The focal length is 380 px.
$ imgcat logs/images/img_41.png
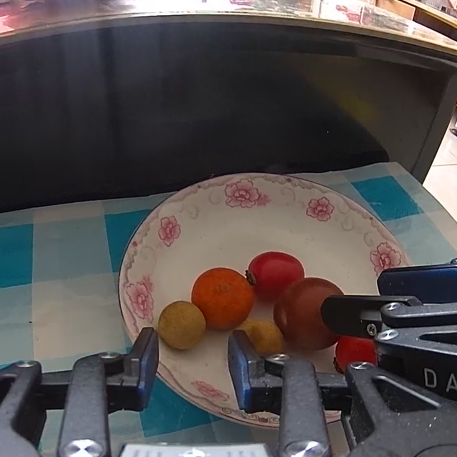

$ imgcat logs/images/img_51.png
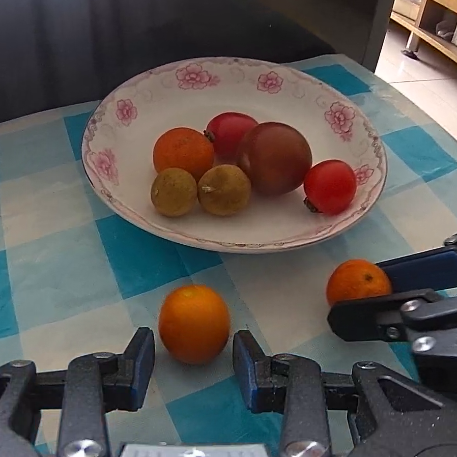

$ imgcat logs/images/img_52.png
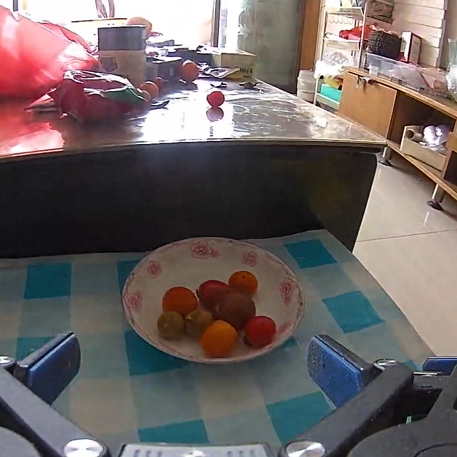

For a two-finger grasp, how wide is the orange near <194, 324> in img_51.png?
2.9 cm
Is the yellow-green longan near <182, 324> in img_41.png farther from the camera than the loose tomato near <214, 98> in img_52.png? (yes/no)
no
